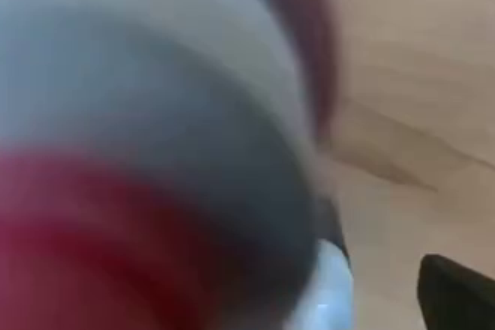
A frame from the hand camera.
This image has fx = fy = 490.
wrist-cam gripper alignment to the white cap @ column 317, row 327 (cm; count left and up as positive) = -0.3, -0.1
